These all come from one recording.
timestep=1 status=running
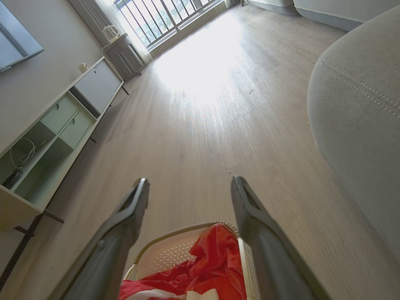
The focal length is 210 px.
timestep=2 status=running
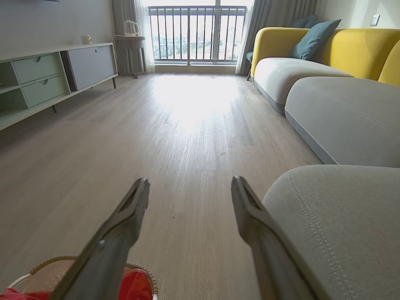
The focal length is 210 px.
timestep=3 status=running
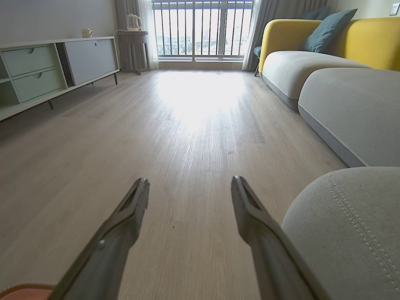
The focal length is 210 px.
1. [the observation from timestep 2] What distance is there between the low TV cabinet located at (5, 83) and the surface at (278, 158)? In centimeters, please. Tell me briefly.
I'd say 169.1 cm.
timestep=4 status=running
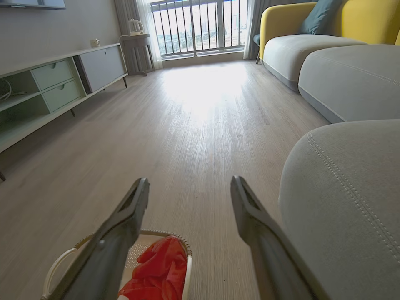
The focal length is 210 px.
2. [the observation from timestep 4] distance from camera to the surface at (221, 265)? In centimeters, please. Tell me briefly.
Looks like 57.8 cm.
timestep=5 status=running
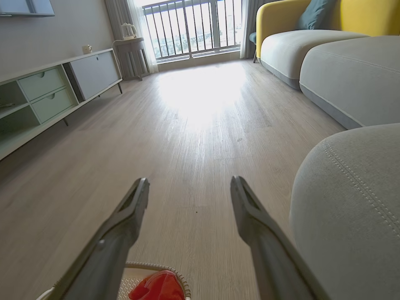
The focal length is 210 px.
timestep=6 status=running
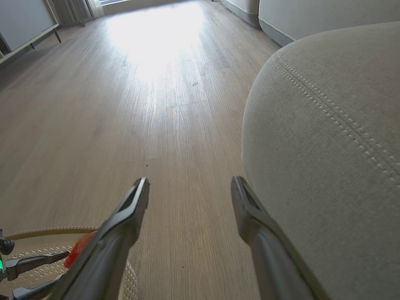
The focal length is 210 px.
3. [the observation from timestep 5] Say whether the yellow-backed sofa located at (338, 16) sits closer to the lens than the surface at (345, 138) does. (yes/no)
No.
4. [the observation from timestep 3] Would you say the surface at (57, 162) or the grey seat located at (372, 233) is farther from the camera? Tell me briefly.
The surface at (57, 162) is farther.
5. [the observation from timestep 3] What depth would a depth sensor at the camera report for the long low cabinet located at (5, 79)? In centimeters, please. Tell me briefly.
Estimated at 106.4 cm.
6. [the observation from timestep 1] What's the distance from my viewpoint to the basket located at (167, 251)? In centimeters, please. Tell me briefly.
About 52.7 cm.
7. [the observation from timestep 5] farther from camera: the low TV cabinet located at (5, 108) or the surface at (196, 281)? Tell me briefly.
It would be the low TV cabinet located at (5, 108).
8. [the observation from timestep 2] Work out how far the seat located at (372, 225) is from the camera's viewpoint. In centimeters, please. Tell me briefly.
That's 30.7 cm.
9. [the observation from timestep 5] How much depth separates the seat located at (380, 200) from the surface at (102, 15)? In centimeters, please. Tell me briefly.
Looks like 258.0 cm.
